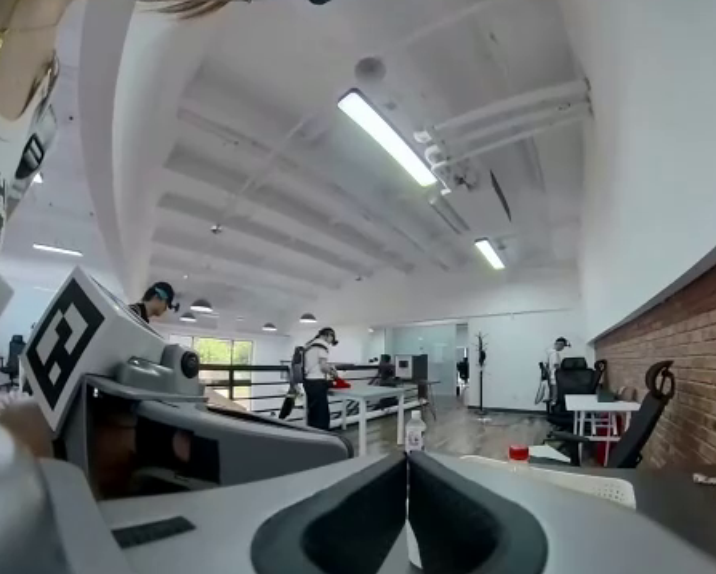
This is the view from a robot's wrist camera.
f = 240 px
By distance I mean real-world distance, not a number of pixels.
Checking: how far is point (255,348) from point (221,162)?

About 3.94 meters.

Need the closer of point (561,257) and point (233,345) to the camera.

Point (561,257).

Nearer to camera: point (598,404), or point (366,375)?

Point (598,404).

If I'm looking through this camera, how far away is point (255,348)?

About 5.48 meters.

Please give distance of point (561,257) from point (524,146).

About 2.97 meters.

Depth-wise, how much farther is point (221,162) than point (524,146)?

About 0.98 meters.

